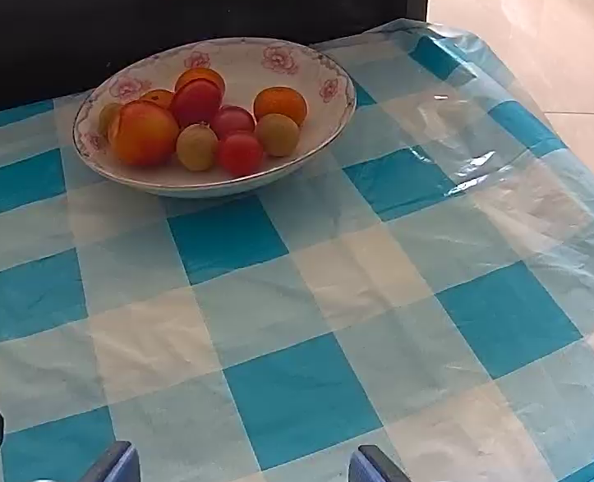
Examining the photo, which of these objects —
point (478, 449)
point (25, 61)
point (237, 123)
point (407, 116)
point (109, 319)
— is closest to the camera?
point (478, 449)

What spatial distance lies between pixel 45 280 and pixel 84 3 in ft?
0.78

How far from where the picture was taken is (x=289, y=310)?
0.989 feet

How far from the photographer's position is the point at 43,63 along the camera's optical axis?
455 millimetres

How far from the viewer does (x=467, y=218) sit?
0.34 metres

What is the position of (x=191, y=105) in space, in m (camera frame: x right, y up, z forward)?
(-0.065, 0.086, 0.377)

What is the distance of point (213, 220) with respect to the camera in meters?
0.35

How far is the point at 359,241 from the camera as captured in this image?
0.33 meters

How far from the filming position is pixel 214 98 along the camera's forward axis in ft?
1.25

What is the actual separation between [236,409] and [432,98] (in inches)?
10.67

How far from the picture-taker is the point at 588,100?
1.00 m

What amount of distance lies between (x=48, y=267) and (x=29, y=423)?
103mm

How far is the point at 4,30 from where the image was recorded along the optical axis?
432 millimetres

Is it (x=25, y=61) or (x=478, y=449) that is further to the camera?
(x=25, y=61)

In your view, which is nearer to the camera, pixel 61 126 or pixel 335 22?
pixel 61 126

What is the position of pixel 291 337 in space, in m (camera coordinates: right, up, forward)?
(-0.003, -0.046, 0.289)

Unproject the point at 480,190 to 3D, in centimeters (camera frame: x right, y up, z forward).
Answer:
(10.9, 3.1, 35.4)

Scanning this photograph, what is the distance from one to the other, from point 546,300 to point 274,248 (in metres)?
0.15

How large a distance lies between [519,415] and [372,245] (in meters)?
0.12

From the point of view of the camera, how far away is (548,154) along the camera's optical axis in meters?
0.36

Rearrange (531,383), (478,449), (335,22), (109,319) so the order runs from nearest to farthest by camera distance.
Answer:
(478,449), (531,383), (109,319), (335,22)

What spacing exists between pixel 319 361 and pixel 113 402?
97 mm

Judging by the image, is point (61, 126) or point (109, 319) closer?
point (109, 319)
